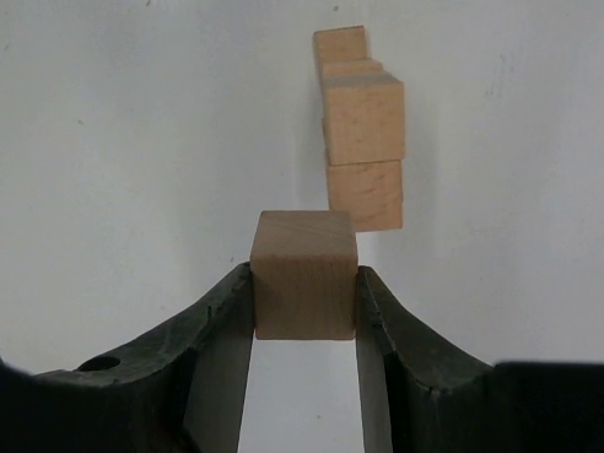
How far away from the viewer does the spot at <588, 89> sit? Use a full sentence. Measured from the camera, the spot at <588, 89> is 30.5 centimeters away.
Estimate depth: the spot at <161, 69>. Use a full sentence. In camera coordinates, the spot at <161, 69> has a depth of 30.4 centimeters.
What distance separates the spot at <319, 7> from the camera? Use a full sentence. From the lens, the spot at <319, 7> is about 28.8 centimeters away.
